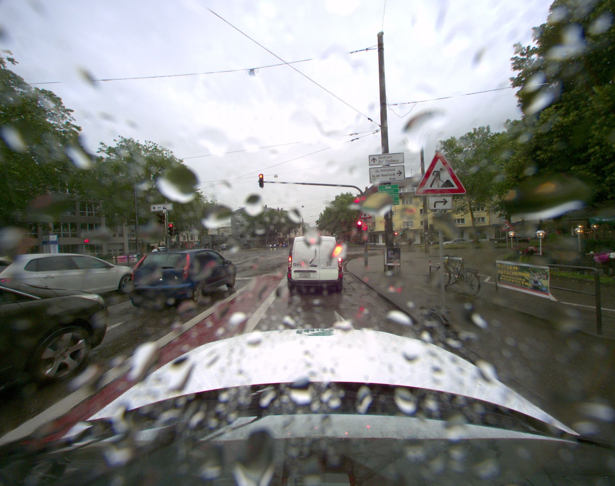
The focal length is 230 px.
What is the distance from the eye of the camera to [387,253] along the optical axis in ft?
38.1

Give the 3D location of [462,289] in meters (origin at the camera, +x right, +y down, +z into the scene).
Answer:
(4.36, 1.36, 6.66)

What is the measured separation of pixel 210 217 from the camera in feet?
249

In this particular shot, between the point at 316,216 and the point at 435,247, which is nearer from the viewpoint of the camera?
the point at 316,216

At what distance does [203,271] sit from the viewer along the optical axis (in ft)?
20.0

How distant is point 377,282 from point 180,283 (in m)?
6.28

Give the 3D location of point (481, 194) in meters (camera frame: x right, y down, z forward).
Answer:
(25.32, -6.98, 34.28)

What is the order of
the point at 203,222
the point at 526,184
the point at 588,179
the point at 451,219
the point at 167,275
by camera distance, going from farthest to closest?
the point at 203,222
the point at 451,219
the point at 526,184
the point at 588,179
the point at 167,275

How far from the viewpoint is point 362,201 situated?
473 inches

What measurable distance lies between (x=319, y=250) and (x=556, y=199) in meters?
17.1

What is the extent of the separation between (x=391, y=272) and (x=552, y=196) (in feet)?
41.6

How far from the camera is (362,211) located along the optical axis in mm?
14813

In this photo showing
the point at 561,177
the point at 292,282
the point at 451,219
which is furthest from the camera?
the point at 451,219

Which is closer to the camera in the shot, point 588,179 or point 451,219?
point 588,179

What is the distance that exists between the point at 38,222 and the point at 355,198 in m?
46.9

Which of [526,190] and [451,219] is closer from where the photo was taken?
[526,190]

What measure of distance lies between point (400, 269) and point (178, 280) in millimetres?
9755

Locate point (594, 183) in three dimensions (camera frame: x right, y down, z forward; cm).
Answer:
(1489, -305, 1211)

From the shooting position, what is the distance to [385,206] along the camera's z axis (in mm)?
11616

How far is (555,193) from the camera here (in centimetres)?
1465

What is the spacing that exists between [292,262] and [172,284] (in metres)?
3.17

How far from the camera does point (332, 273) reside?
694 centimetres

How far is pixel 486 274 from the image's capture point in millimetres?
6062
